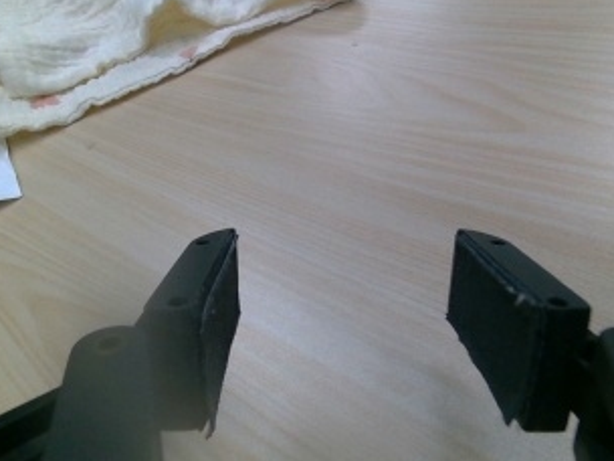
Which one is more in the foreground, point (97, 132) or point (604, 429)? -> Point (604, 429).
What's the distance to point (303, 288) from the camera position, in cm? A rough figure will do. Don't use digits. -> Sixteen centimetres.
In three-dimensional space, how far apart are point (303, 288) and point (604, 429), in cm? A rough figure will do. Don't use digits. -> Eleven centimetres.
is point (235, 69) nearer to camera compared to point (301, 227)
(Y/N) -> N.
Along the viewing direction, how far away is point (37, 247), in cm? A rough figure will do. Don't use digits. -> Twenty centimetres.
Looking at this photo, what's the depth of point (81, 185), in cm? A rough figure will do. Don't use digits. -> Twenty-two centimetres.
